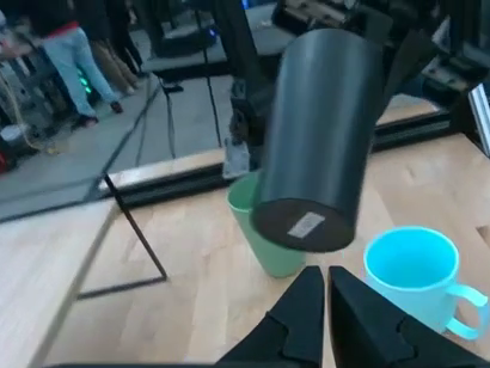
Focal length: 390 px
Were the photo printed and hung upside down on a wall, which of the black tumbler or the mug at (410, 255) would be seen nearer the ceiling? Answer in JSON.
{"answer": "the mug"}

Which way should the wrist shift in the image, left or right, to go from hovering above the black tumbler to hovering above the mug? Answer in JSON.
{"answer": "right"}

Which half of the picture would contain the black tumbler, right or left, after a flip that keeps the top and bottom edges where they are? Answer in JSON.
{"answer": "left"}

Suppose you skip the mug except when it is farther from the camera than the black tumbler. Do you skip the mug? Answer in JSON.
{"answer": "no"}

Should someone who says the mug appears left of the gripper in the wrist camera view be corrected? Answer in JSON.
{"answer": "yes"}

